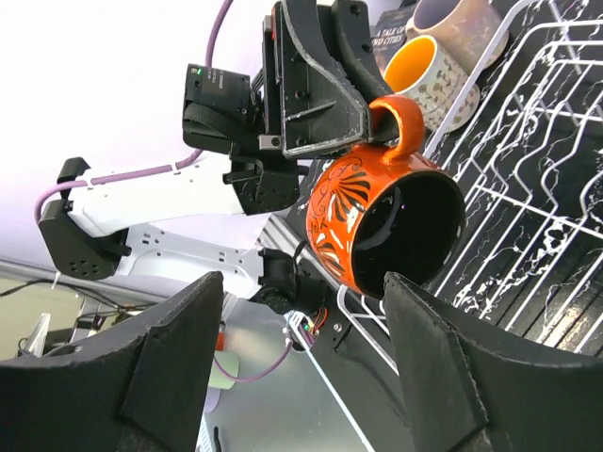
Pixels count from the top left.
Operator: To tow the orange handle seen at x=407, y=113 toward the nearer side edge of the picture, do you pull it left?
Robot: no
Operator: Scanning the photo from top to bottom, do you reach the squat orange-red mug after the orange handle?
Robot: yes
Operator: Suppose the photo is turned upside down. Does the orange handle end up nearer the top than the squat orange-red mug?
Robot: no
Operator: To move the orange handle toward the frame edge it is already nearest, should the wrist yaw left or right?
Robot: left
